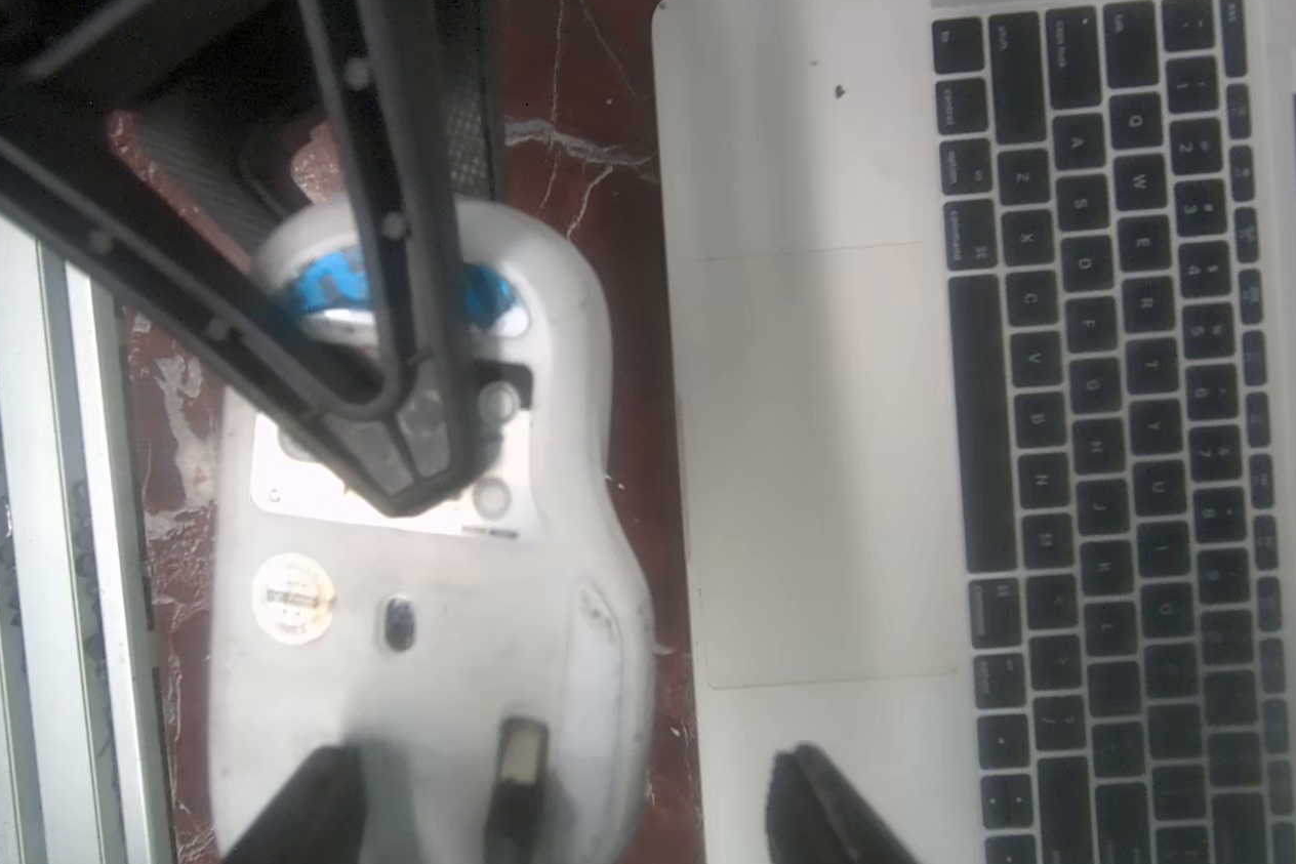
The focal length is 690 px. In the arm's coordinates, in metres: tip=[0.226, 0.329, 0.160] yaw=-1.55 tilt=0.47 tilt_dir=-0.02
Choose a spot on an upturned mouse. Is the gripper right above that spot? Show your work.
Upturned mouse: at (424, 632)
Spot straight below the gripper: (565, 780)
Offset right in the image ≈ -0.020 m
Offset up in the image ≈ 0.018 m
Image right, in the arm's axes = (cos(yaw), sin(yaw)) = (cos(-1.55), sin(-1.55)) = (0.021, -1.000)
Image up, in the arm's axes = (-sin(yaw), cos(yaw)) = (1.000, 0.021)
Move = offset right × image right + offset up × image up = -0.020 × (0.021, -1.000) + 0.018 × (1.000, 0.021) = (0.018, 0.020) m
New position = tip + move = (0.226, 0.329) + (0.018, 0.020) = (0.244, 0.349) m
Length of the move = √(0.018² + 0.020²) = 0.027 m
Lined up (within 0.02 m)? 0.027 ≥ 0.02, so no
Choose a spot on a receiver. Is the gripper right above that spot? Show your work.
Receiver: at (515, 792)
Spot straight below the gripper: (565, 780)
Offset right in the image ≈ -0.007 m
Offset up in the image ≈ 0.000 m
Image right, in the arm's axes = (cos(yaw), sin(yaw)) = (cos(-1.55), sin(-1.55)) = (0.021, -1.000)
Image up, in the arm's axes = (-sin(yaw), cos(yaw)) = (1.000, 0.021)
Move = offset right × image right + offset up × image up = -0.007 × (0.021, -1.000) + 0.000 × (1.000, 0.021) = (0.000, 0.007) m
New position = tip + move = (0.226, 0.329) + (0.000, 0.007) = (0.226, 0.336) m
Length of the move = √(0.000² + 0.007²) = 0.007 m
Lined up (within 0.02 m)? 0.007 < 0.02, so yes
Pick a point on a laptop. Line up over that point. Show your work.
Laptop: at (809, 464)
Spot straight below the gripper: (565, 780)
Offset right in the image ≈ 0.086 m
Offset up in the image ≈ 0.027 m
Image right, in the arm's axes = (cos(yaw), sin(yaw)) = (cos(-1.55), sin(-1.55)) = (0.021, -1.000)
Image up, in the arm's axes = (-sin(yaw), cos(yaw)) = (1.000, 0.021)
Move = offset right × image right + offset up × image up = 0.086 × (0.021, -1.000) + 0.027 × (1.000, 0.021) = (0.029, -0.085) m
New position = tip + move = (0.226, 0.329) + (0.029, -0.085) = (0.255, 0.244) m
Length of the move = √(0.029² + (-0.085)²) = 0.090 m
Lined up already (within 0.02 m)? 0.090 ≥ 0.02, so no
